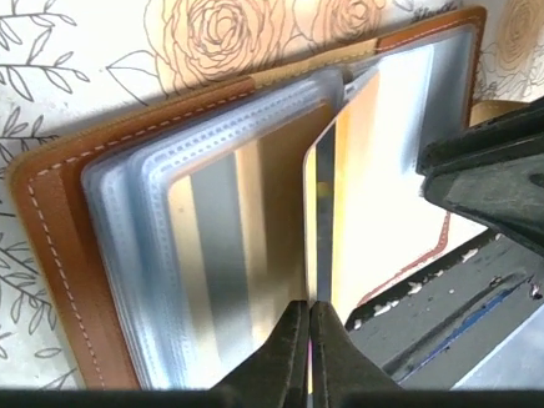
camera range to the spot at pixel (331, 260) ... 6.5 in
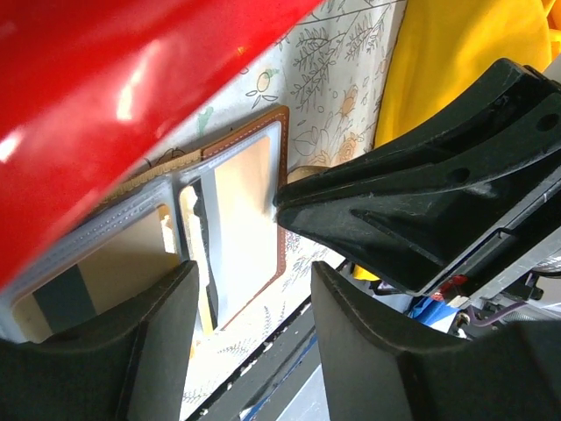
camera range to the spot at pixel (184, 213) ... 5.5 in
